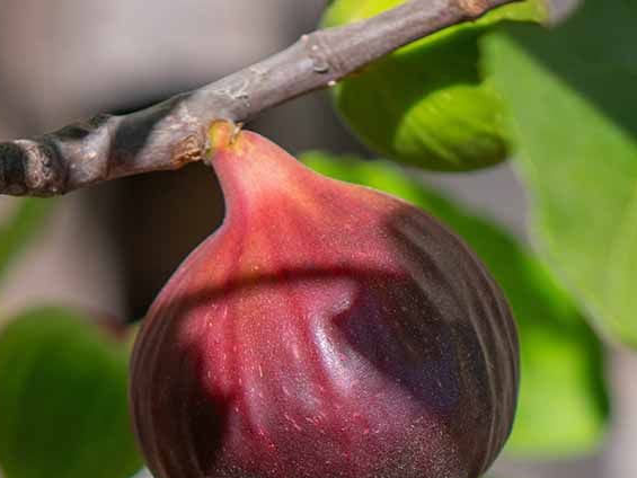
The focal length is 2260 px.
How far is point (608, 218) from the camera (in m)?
0.324
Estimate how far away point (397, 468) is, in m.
0.294
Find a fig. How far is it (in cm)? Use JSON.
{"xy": [321, 357], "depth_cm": 28.7}
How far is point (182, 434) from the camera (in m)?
0.293
